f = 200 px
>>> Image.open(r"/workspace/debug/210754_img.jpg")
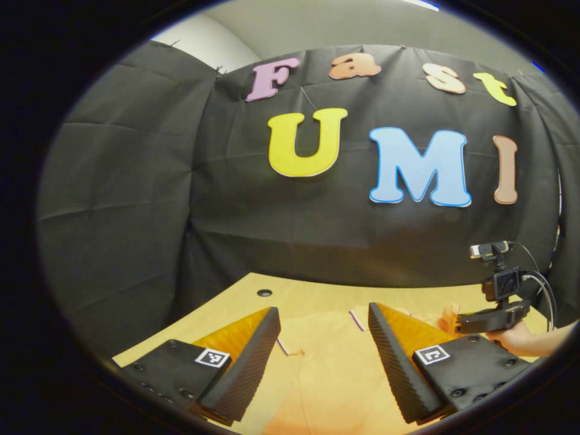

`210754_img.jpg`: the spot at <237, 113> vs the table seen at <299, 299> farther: The spot at <237, 113>
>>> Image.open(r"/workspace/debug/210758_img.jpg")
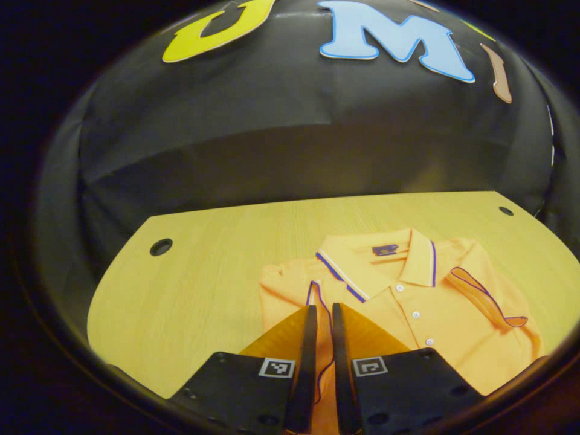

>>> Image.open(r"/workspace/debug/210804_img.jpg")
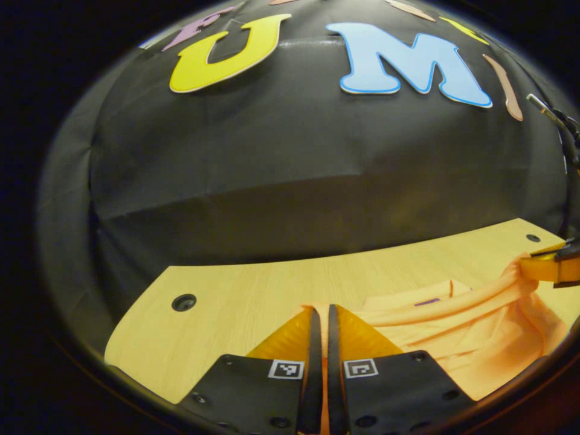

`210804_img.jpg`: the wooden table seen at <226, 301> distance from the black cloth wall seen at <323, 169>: 31.5 centimetres
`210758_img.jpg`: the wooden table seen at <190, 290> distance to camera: 22.8 centimetres
